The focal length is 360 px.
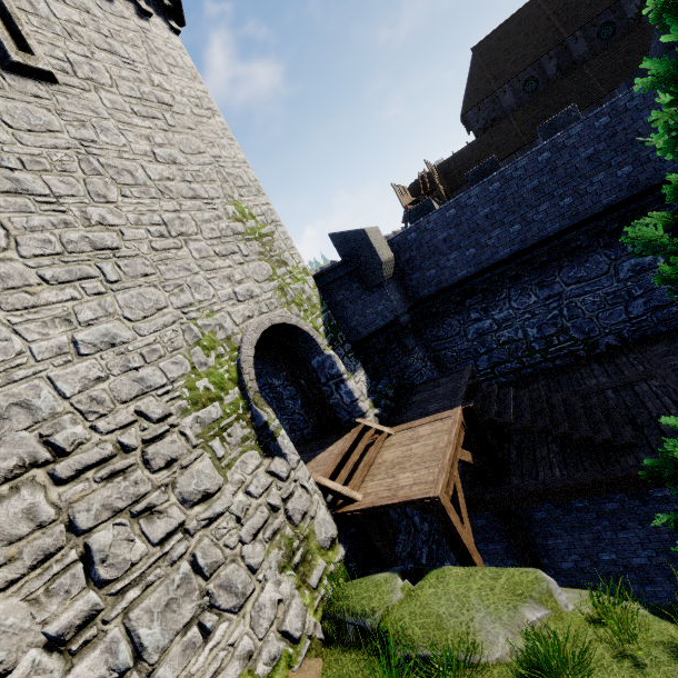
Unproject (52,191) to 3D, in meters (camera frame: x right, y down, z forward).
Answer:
(-4.64, -2.39, 5.82)

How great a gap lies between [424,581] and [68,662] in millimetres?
4632

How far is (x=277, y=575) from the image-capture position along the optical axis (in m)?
5.64

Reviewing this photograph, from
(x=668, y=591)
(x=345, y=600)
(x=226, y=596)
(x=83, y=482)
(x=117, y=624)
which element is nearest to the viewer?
(x=117, y=624)

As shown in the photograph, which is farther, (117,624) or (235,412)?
(235,412)

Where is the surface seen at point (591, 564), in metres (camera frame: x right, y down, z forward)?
(6.09, 5.41, 8.52)

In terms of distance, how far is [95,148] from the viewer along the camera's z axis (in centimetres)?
676

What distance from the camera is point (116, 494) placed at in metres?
4.62

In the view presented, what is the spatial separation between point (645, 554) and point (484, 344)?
7375 mm

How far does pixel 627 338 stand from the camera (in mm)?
11525

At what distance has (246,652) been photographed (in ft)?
15.3

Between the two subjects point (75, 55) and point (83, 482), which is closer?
point (83, 482)

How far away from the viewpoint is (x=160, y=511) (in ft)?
16.1

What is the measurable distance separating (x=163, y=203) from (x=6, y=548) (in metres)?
6.33

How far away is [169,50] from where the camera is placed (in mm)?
9861

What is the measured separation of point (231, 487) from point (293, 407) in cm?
487

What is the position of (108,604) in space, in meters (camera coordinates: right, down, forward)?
(-2.59, 2.97, 4.05)

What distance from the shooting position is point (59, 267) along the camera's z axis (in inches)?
214

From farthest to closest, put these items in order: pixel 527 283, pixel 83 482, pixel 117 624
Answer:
1. pixel 527 283
2. pixel 83 482
3. pixel 117 624

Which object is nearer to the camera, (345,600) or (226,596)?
(226,596)

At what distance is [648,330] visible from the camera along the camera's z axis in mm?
11221

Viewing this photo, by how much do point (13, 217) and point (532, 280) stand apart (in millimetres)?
13337

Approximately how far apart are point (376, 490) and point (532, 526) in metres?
4.57
